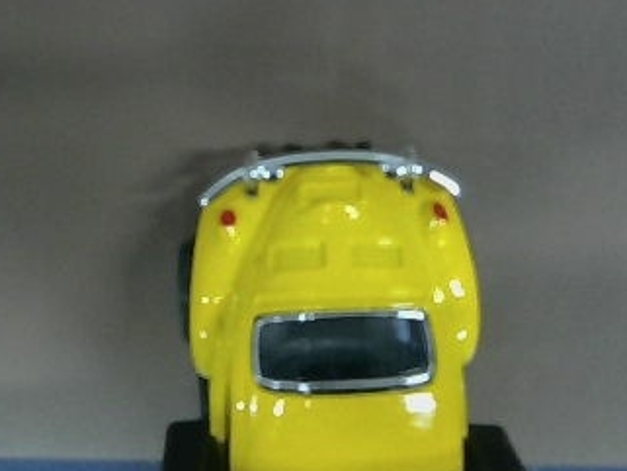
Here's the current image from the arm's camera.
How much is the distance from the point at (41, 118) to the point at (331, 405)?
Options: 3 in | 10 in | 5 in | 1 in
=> 3 in
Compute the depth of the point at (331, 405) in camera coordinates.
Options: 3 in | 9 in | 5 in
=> 5 in
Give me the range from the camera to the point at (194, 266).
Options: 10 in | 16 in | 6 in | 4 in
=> 6 in
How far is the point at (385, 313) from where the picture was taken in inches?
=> 5 in
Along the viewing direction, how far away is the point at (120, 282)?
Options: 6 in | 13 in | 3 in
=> 6 in
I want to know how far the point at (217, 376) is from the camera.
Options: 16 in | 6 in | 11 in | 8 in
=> 6 in
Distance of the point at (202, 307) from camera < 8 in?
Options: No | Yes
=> Yes
